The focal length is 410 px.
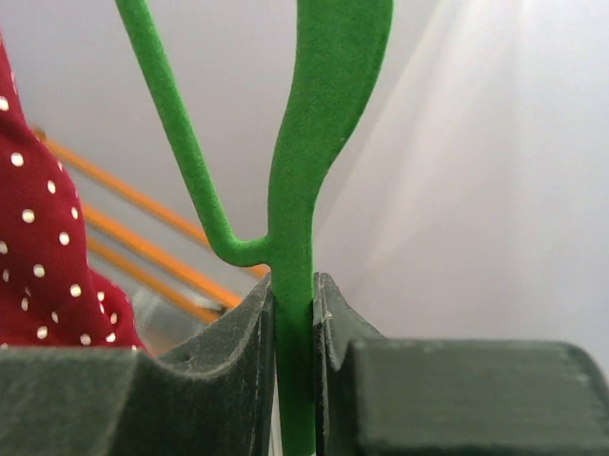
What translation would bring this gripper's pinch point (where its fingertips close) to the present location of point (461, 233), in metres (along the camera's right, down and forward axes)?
(0.177, -0.013, 0.301)

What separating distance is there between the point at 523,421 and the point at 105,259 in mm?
754

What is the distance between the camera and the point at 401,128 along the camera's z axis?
64.6 cm

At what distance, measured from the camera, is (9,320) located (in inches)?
5.17

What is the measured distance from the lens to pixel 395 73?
68.4 centimetres

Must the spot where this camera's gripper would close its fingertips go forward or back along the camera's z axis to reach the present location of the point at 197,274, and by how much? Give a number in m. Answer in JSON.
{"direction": "forward", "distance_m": 0.399}

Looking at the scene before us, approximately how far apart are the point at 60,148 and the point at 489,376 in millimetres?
743

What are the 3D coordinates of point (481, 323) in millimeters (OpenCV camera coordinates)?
(172, 93, 392)

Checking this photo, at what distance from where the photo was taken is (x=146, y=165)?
0.740 meters

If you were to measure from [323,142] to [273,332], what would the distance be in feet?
0.167

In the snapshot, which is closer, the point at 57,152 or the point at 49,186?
the point at 49,186

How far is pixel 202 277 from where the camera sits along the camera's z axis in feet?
1.782

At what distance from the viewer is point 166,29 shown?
0.640 metres

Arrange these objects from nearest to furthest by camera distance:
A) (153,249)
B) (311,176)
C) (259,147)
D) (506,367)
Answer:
(506,367)
(311,176)
(153,249)
(259,147)

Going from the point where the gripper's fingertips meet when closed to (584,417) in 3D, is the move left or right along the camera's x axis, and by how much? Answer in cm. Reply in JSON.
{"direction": "right", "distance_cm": 2.3}

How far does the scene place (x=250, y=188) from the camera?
796mm

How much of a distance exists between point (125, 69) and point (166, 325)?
0.410 meters

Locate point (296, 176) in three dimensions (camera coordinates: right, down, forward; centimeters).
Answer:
(-0.2, -1.3, 10.5)

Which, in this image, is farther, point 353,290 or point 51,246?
point 353,290

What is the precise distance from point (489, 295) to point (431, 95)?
0.318 meters

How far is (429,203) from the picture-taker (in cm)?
52.3

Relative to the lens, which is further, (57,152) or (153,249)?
(57,152)

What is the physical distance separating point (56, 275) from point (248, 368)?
0.288 feet

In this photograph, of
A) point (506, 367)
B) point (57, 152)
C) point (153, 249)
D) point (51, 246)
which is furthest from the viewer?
point (57, 152)

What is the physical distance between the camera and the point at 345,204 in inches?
30.49

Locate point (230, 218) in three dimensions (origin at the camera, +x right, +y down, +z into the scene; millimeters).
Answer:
(-145, -18, 824)

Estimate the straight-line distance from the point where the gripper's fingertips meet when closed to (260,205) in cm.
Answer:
67.5
